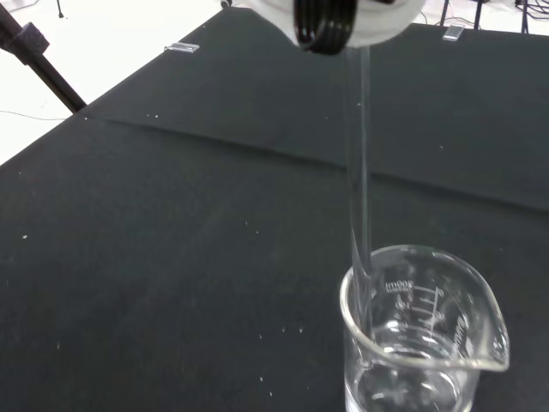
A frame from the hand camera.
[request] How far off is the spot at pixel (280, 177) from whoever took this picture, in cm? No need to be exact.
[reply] approx. 47 cm
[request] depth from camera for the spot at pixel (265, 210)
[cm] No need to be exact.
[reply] approx. 43 cm
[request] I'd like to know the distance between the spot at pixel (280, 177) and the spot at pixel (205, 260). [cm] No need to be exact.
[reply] approx. 11 cm
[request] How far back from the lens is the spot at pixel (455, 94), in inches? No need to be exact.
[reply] approx. 21 in
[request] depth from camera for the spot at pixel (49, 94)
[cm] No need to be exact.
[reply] approx. 211 cm
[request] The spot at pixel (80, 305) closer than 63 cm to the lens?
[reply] yes
